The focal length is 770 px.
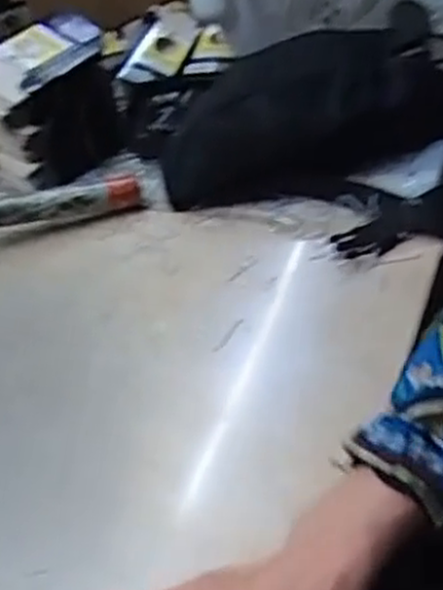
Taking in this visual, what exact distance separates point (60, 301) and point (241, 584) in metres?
0.295

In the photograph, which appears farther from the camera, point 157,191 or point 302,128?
point 157,191

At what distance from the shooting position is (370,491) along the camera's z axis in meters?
0.378

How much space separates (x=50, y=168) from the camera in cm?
70.6

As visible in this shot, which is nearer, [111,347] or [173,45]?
[111,347]

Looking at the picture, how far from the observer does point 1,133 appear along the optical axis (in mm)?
685

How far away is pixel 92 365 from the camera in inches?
21.39

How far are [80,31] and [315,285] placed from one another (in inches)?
13.40

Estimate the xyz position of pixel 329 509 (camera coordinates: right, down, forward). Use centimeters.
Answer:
(5.6, 11.1, 38.8)

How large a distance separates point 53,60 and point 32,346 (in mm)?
262

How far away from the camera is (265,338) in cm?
54.9

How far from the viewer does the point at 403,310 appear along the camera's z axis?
549mm

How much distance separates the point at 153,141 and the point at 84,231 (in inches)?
4.31

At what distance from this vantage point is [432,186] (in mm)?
615

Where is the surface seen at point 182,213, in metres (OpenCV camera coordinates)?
(-0.033, -0.068, 0.661)

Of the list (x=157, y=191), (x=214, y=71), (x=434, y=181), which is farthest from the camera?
(x=214, y=71)

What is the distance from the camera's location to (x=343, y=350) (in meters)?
0.530

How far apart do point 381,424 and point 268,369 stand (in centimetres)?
14.5

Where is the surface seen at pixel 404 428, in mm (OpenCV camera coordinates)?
(92, 67, 379)

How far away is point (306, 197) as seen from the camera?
0.645 metres

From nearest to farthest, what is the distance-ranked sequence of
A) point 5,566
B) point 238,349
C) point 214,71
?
1. point 5,566
2. point 238,349
3. point 214,71

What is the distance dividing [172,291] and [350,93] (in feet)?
0.675

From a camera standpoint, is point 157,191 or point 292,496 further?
point 157,191
